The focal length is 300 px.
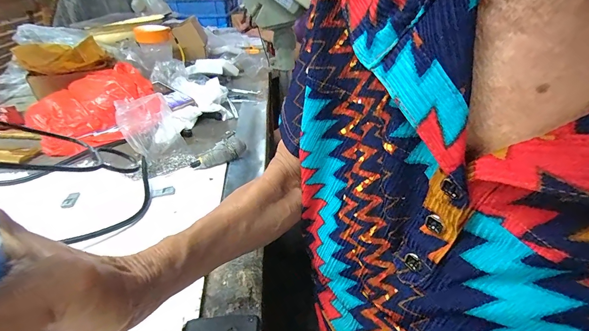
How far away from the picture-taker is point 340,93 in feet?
0.709

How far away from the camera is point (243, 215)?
23.6cm

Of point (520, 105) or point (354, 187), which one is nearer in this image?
point (520, 105)

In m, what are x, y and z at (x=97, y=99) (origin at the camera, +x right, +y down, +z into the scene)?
(-0.367, -0.122, 0.565)

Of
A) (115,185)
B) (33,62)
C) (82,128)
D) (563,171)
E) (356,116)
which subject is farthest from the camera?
(33,62)

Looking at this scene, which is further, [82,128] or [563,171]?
[82,128]

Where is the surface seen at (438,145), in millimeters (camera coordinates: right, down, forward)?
(69, -10, 146)

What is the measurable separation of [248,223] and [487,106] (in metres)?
0.174

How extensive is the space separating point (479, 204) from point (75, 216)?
20.41 inches

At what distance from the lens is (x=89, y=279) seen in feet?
0.356

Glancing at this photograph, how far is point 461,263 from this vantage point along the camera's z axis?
0.568 feet

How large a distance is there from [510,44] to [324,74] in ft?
0.358

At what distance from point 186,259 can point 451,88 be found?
16.9 centimetres

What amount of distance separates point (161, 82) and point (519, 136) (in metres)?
0.695

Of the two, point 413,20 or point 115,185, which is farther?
point 115,185

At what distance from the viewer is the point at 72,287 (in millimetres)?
103

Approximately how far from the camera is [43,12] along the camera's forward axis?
147.9 centimetres

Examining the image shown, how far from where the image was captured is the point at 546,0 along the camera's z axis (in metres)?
0.117

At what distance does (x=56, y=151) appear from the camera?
0.508m

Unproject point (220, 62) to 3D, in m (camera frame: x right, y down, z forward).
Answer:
(-0.193, -0.270, 0.796)

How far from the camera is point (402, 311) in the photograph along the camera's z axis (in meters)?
0.207

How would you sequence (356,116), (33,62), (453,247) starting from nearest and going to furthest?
(453,247) → (356,116) → (33,62)

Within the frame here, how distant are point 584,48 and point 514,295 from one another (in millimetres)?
117
